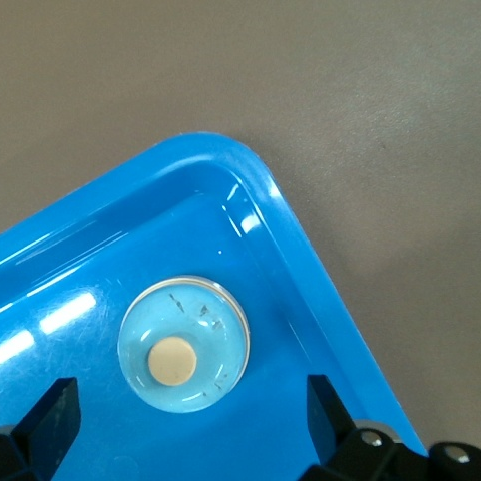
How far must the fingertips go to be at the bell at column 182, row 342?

The separation between the fingertips and the bell at column 182, row 342 measures 1.8 centimeters.

